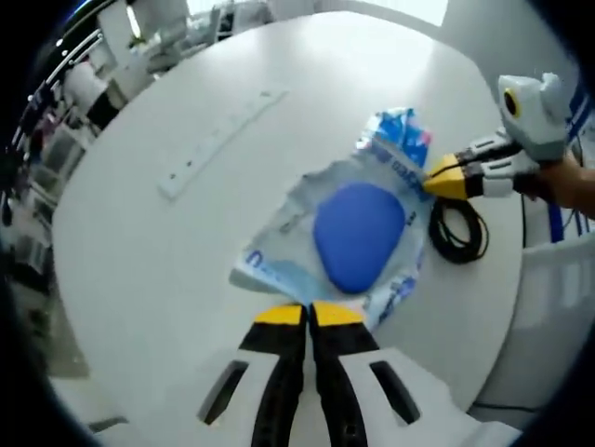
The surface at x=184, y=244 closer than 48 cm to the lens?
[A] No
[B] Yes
[B] Yes
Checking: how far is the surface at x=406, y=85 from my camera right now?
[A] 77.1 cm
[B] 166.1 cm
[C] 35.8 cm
[C] 35.8 cm
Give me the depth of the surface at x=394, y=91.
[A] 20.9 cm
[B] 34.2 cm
[B] 34.2 cm
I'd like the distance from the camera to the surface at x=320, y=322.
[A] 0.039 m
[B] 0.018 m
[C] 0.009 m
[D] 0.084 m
[D] 0.084 m
